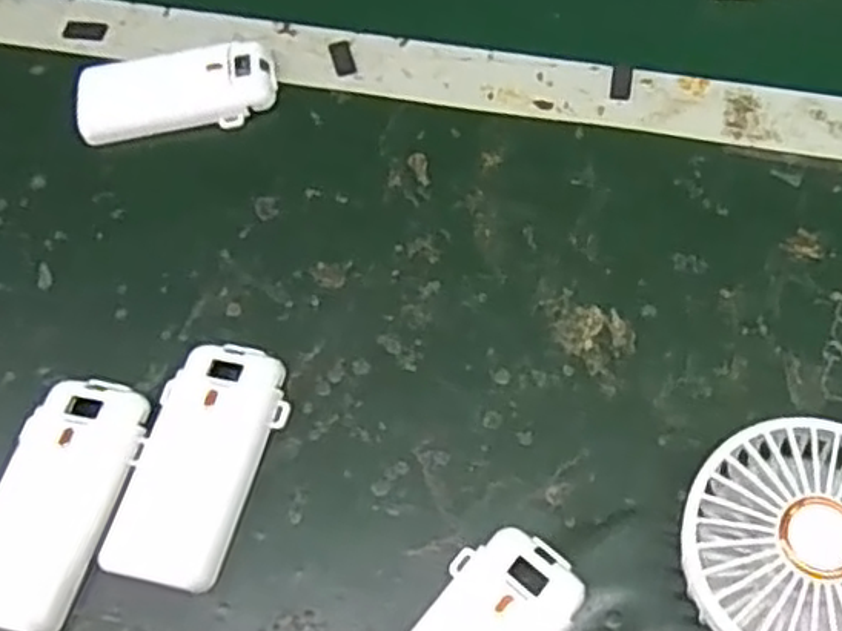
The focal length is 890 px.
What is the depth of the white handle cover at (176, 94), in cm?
44.8
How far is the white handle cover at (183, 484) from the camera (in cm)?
35.0
